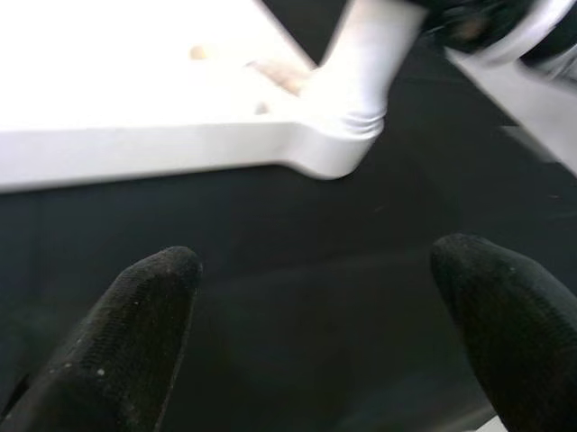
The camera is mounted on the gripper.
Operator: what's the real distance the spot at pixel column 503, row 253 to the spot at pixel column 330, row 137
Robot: 13.9 cm
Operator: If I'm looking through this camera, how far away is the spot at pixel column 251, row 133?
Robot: 20.1 cm
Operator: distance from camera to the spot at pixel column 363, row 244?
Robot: 20.9 cm
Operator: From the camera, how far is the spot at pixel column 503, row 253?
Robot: 8.0 cm
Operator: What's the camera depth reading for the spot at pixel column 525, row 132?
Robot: 39.7 cm
